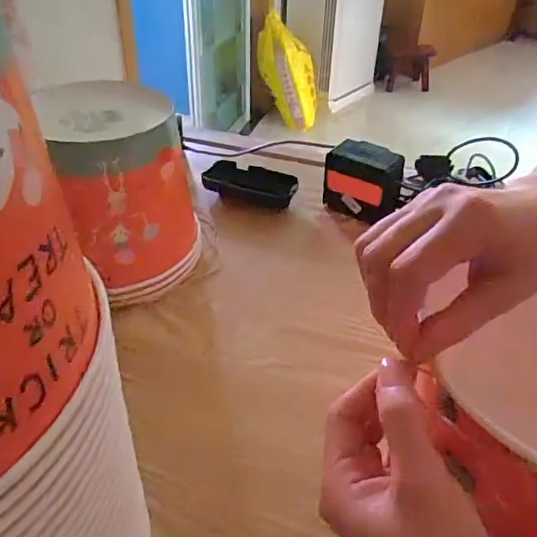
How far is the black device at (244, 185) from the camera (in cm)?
61.3
